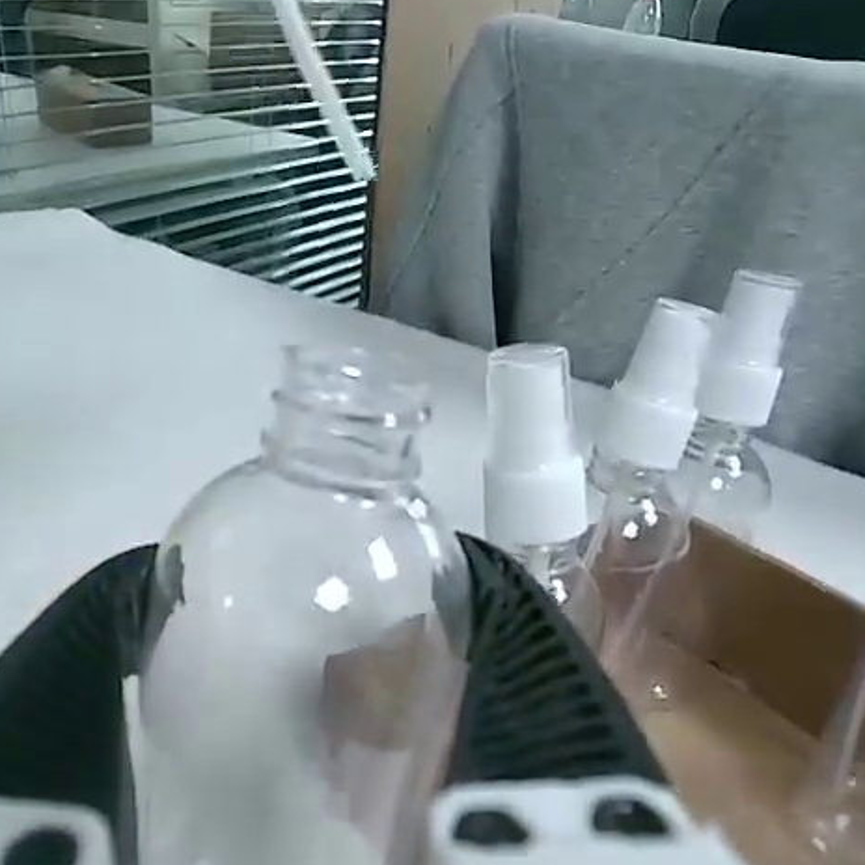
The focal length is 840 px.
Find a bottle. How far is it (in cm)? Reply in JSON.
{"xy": [535, 508], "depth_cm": 17.8}
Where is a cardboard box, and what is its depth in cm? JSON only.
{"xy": [759, 649], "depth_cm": 28.7}
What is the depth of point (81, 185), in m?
0.799
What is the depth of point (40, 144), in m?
0.763
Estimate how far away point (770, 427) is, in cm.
43.2
